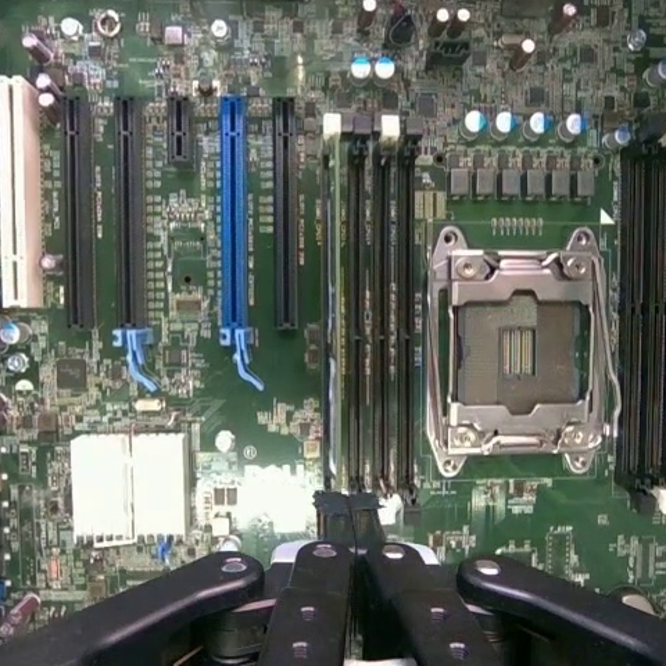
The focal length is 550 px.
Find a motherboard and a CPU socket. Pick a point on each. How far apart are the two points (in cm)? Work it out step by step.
Motherboard: pixel (287, 250), depth ≈ 21.9 cm
CPU socket: pixel (522, 375), depth ≈ 22.6 cm
Offset across the image ≈ 10.9 cm
Depth offset = 22.6 - 21.9 = 0.7 cm
Distance = √(offset across the image² + depth offset²) = √(10.9² + 0.7²) = 10.9 cm
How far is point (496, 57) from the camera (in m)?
0.222
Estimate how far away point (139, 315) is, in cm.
21.5
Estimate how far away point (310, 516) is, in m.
0.227
